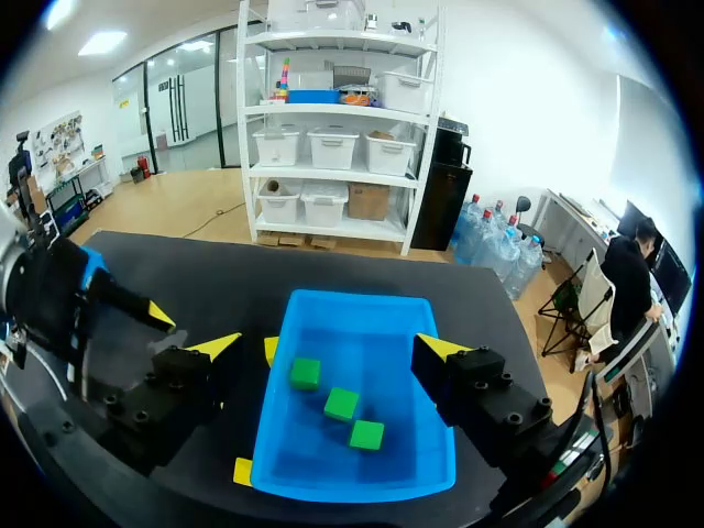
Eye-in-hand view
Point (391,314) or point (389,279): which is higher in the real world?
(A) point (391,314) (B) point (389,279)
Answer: (A)
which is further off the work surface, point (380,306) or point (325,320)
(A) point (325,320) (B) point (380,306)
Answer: (B)
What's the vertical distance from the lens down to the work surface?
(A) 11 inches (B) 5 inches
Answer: (A)
